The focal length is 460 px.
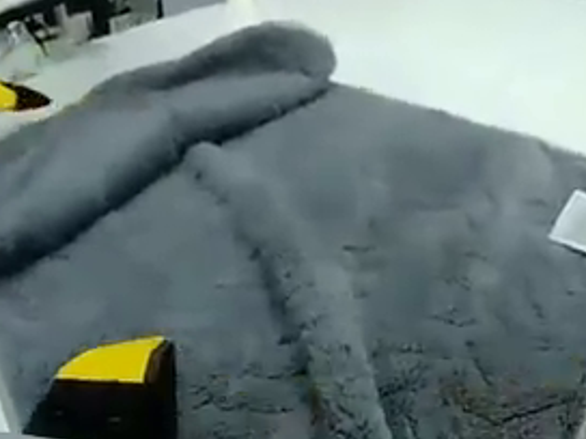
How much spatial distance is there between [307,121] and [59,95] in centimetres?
35.2

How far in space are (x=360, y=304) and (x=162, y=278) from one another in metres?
0.09

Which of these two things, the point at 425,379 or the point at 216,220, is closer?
the point at 425,379

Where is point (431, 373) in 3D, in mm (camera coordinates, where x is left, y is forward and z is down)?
(-46, 148, 55)

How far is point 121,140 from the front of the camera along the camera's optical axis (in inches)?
11.33

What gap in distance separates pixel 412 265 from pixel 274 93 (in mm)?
200

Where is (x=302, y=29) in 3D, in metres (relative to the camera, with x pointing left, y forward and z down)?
(-0.005, 0.361, -0.159)

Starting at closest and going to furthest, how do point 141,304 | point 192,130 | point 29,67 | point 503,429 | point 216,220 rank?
point 503,429
point 141,304
point 216,220
point 192,130
point 29,67

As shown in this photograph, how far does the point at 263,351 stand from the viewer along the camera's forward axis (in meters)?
0.17

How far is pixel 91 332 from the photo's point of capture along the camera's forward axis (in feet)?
0.61

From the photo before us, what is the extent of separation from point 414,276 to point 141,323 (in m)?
0.12

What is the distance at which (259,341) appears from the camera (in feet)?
0.56

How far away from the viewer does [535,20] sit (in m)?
0.56

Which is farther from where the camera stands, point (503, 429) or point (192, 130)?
point (192, 130)

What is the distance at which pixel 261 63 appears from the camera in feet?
1.19

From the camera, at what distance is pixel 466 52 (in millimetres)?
442

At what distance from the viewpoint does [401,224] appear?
21.5cm

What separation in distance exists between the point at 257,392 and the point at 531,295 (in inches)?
4.38

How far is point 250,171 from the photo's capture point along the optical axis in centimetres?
27.4

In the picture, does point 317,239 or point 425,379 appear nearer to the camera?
point 425,379

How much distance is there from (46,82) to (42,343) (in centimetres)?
50.9

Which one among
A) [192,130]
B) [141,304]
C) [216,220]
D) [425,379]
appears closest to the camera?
[425,379]

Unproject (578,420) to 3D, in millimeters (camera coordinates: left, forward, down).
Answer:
(-87, 118, 71)
